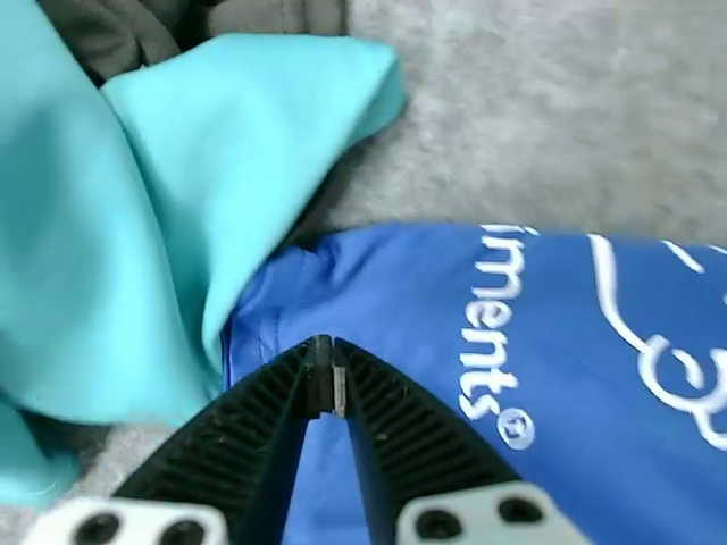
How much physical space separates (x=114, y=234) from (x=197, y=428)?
7.9 cm

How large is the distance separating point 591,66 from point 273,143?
10.5 centimetres

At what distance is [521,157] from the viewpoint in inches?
6.80

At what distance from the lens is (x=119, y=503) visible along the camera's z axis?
2.94 inches

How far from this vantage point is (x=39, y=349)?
151mm

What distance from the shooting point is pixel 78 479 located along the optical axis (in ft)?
0.644

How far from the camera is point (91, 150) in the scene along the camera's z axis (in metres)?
0.146

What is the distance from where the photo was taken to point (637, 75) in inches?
6.58

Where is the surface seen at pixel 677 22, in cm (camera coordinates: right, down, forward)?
(10.5, -7.8, 16.4)

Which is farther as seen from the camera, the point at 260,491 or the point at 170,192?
the point at 170,192

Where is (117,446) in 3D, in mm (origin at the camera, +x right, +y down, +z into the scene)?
(-87, 67, 194)

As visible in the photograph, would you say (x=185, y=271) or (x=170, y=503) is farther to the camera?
(x=185, y=271)

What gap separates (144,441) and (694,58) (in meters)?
0.230

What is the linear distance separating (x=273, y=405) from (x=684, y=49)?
0.168 m

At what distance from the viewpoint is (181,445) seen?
0.296ft

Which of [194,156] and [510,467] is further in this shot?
[194,156]

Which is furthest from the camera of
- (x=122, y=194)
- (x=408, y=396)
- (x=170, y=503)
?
(x=122, y=194)

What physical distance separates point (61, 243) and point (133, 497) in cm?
9.3

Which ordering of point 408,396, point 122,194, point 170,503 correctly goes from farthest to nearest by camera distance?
point 122,194, point 408,396, point 170,503

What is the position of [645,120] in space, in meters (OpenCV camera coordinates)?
(0.096, -0.047, 0.169)

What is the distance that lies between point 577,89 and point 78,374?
0.592ft

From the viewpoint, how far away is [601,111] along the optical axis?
0.556 ft

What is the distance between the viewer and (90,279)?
0.151 m
